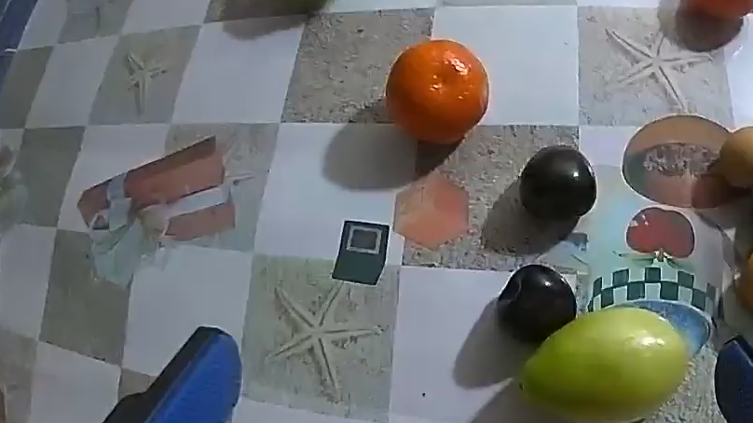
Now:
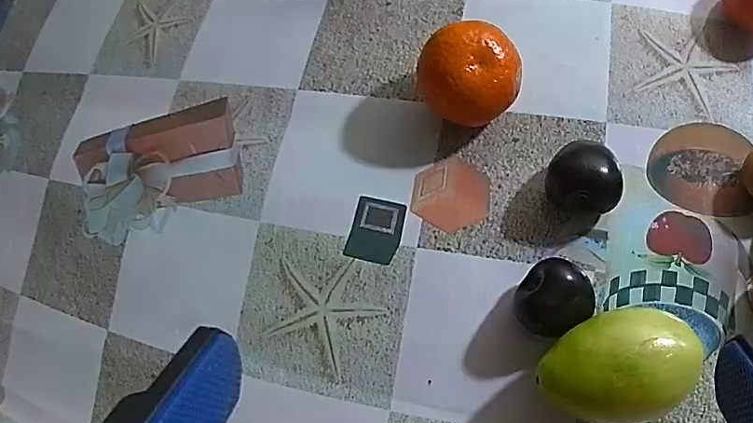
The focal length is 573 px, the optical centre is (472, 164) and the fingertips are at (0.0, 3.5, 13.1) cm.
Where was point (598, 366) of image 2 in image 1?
[581, 369]
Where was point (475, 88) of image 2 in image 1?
[441, 106]
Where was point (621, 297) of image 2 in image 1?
[605, 297]
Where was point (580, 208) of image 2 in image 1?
[555, 213]
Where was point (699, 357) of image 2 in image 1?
[683, 353]
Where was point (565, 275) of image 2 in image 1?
[543, 281]
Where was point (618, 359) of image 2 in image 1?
[600, 360]
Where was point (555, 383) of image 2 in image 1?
[539, 388]
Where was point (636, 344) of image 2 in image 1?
[615, 344]
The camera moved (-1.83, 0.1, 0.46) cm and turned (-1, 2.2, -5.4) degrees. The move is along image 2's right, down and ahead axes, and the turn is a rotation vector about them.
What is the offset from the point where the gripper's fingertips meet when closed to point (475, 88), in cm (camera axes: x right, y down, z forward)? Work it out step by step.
In image 1: (441, 106)
Lens distortion: small
Without the rotation = (441, 106) rotated by (1, -2.2, 5.4) degrees = (425, 92)
Parallax in x = 425 - 475 = -50 px
Pixels from centre = 425 - 472 = -47 px
Depth = (focal length * move right - pixels from centre * move ahead) / parallax = (573 * (-1.83) - (-47) * 0.46) / (-50) = (-1048.59 - (-21.62)) / (-50) = -1026.97 / (-50) = 20.5 cm
Right of the camera = (x - centre x) * depth / focal length = (475 - 472) * 20.5 / 573 = 0.1 cm
Down from the camera = (y - centre y) * depth / focal length = (88 - 164) * 20.5 / 573 = -2.7 cm
Offset = (right, down, depth) - fingertips = (0.1, -2.7, 20.5) - (0.0, 3.5, 13.1) = (0.1, -6.2, 7.4) cm
If I closed now, would that point be between the fingertips? no
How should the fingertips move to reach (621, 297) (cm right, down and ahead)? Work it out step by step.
In image 1: (605, 297)
Lens distortion: small
Without the rotation = (605, 297) rotated by (1, -2.2, 5.4) degrees = (569, 296)
Parallax in x = 569 - 621 = -52 px
Pixels from centre = 569 - 472 = 97 px
Depth = (focal length * move right - pixels from centre * move ahead) / parallax = (573 * (-1.83) - 97 * 0.46) / (-52) = (-1048.59 - 44.62) / (-52) = -1093.21 / (-52) = 21.0 cm
Right of the camera ≈ 5.7 cm
Down from the camera ≈ 5.1 cm
Offset = (right, down, depth) - fingertips = (5.7, 5.1, 21.0) - (0.0, 3.5, 13.1) = (5.7, 1.6, 7.9) cm
If I closed now, would that point be between the fingertips? no
